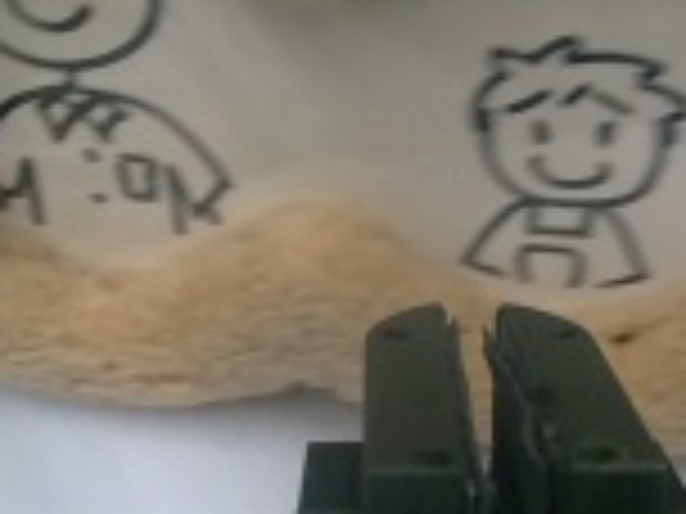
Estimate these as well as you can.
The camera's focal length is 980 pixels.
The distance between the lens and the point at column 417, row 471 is 7.6 cm.
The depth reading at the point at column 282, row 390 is 19.8 cm.
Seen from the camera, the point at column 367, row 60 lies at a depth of 15.4 cm.
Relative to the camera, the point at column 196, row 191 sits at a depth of 17.4 cm.
